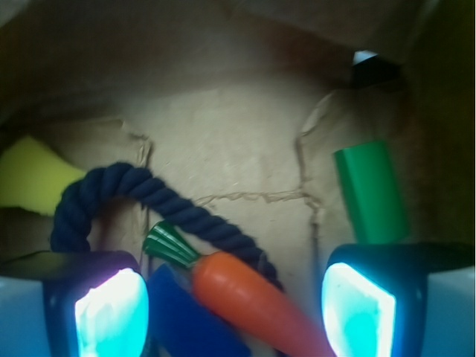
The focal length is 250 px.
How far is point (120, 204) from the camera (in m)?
0.15
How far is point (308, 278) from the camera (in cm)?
15.1
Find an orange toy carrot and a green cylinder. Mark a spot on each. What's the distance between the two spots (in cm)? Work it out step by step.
Orange toy carrot: at (253, 297), depth ~ 11.9 cm
Green cylinder: at (370, 193), depth ~ 14.4 cm
Offset in the image plane ~ 8.9 cm
Depth offset = 14.4 - 11.9 = 2.5 cm
Total distance = sqrt(offset in the image plane**2 + depth offset**2) = sqrt(8.9**2 + 2.5**2) = 9.2 cm
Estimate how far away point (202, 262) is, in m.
0.13
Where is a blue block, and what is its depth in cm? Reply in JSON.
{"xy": [186, 320], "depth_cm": 11.7}
